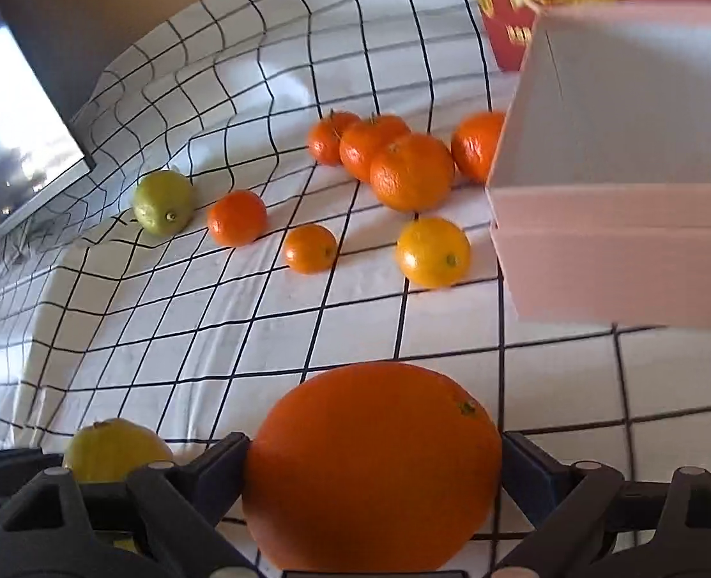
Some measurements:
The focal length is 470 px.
**Please report the distance between the lens and point (567, 301).**
I'd estimate 17.2 cm.

**Please report the distance between the lens and point (234, 460).**
I'd estimate 10.9 cm.

**Please report the distance between the lens and point (255, 134).**
I'd estimate 40.4 cm.

**Please report the distance between the lens and point (256, 97).**
I'd estimate 40.8 cm.

**Please report the distance between the lens and point (458, 75).**
I'd estimate 36.4 cm.

